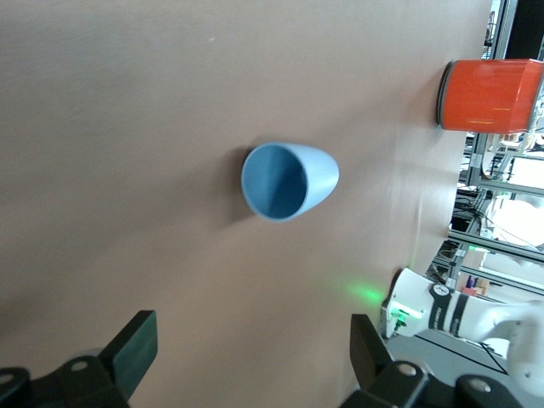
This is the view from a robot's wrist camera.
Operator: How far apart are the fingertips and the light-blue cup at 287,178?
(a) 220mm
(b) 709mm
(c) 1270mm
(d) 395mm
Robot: (a)
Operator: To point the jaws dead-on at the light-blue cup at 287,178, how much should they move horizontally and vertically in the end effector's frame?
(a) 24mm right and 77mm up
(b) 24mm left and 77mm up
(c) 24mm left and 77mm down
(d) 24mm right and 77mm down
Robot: (a)
